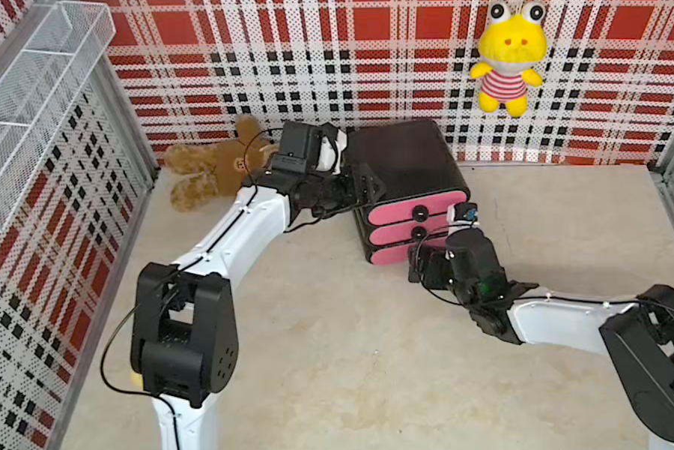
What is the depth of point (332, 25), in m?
1.017
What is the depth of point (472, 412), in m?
0.888
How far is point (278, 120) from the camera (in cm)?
120.9
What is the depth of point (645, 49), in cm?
105.7
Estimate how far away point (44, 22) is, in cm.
85.6
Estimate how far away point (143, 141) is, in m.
1.223
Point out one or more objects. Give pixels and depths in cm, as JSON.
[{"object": "brown teddy bear", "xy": [206, 172], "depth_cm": 114.8}, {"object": "white wire mesh basket", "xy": [26, 103], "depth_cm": 80.3}, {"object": "yellow frog plush toy", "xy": [511, 41], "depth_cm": 93.7}]
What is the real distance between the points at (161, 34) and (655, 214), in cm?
106.1
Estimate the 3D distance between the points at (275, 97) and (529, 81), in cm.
51.8
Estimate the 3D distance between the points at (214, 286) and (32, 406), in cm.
56.5
